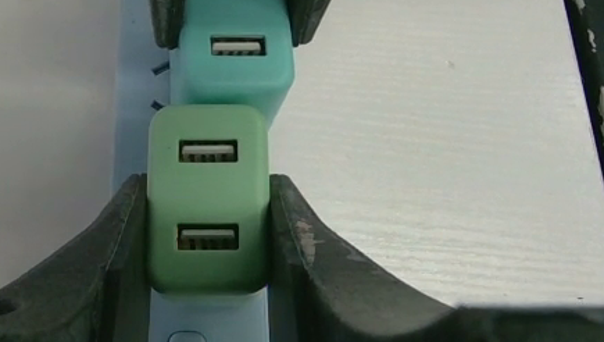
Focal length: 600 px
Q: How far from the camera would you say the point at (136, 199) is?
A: Close to 12.0 cm.
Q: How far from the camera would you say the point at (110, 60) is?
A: Close to 21.4 cm.
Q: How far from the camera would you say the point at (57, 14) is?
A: Close to 21.7 cm.
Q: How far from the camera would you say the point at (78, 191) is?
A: Close to 19.6 cm.
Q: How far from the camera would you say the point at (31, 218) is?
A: Close to 19.0 cm.
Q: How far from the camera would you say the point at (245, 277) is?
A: Close to 11.8 cm.
